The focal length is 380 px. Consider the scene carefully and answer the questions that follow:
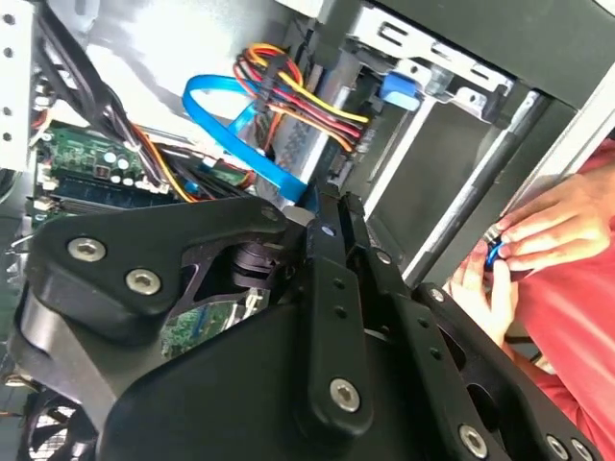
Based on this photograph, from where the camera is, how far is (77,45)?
0.521ft

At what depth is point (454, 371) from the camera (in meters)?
0.08

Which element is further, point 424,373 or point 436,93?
point 436,93

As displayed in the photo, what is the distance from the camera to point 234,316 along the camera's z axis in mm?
331

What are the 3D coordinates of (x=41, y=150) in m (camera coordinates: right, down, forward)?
(-0.192, -0.057, 0.274)

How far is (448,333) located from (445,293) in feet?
0.05

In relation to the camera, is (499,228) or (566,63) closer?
(566,63)

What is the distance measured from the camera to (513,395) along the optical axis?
88mm

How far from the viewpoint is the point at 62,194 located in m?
0.28

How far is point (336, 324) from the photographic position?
0.08 meters

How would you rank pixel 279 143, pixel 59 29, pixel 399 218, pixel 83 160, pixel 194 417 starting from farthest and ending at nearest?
1. pixel 83 160
2. pixel 399 218
3. pixel 279 143
4. pixel 59 29
5. pixel 194 417

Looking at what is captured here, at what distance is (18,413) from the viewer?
32.0 centimetres

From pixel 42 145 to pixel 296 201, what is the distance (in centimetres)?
22.4

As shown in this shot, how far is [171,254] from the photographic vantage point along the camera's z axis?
0.257 feet

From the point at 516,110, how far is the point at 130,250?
17.5 centimetres

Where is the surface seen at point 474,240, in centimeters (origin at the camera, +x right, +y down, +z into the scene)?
(9.4, 0.7, 21.2)

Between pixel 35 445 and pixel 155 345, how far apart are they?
1.114 feet

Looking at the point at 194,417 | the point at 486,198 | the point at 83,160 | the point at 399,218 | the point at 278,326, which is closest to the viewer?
the point at 194,417

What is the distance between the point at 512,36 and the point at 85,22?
8.41 inches

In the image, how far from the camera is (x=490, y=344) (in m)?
0.10

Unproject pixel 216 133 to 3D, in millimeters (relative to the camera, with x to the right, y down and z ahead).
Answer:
(-39, -42, 165)

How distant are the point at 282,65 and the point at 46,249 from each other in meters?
0.12

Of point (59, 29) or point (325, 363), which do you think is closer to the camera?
point (325, 363)
